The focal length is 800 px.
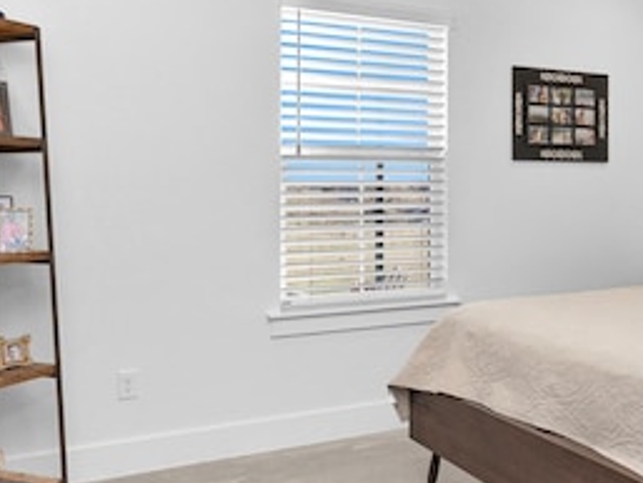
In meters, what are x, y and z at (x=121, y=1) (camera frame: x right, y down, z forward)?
(-0.80, -0.99, 3.49)

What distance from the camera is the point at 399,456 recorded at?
3.60m

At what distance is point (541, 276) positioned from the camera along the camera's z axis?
4266mm

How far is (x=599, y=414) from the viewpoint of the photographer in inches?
81.6

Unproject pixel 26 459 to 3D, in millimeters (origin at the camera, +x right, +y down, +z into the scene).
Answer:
(-1122, 850, 3452)

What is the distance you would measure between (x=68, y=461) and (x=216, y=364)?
26.5 inches

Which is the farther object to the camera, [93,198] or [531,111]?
[531,111]

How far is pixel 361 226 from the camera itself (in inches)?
154

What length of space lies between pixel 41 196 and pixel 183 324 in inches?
30.2

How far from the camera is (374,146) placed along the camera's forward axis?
12.8ft

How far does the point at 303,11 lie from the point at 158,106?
797mm

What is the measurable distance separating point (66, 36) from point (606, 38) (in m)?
2.79

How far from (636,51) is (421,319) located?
80.6 inches

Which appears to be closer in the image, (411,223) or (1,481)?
(1,481)

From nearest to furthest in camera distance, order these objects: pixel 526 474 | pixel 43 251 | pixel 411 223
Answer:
pixel 526 474
pixel 43 251
pixel 411 223

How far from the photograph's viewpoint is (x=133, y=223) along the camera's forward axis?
11.6 ft

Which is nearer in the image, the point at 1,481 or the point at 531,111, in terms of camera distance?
the point at 1,481

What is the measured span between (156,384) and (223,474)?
0.48m

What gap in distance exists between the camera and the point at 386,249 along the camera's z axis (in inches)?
157

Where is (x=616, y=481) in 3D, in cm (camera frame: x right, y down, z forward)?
(77, 63, 201)

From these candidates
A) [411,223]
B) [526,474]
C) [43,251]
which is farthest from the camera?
[411,223]

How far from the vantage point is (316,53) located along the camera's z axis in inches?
149

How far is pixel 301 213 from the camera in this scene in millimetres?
3809
